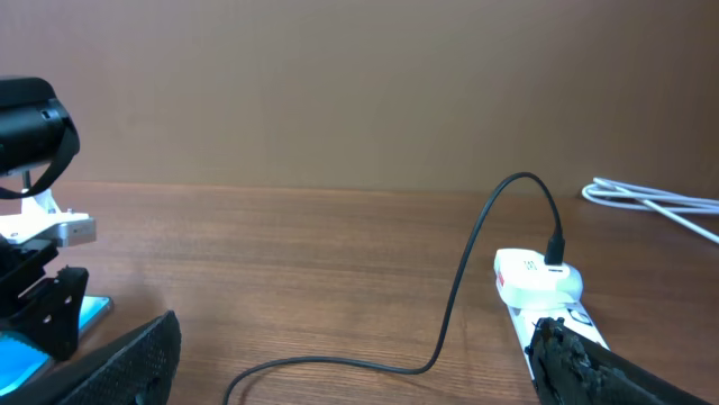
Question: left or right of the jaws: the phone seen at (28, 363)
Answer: left

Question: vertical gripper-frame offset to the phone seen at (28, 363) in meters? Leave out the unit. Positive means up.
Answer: -0.180

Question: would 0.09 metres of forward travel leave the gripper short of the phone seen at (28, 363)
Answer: Yep.

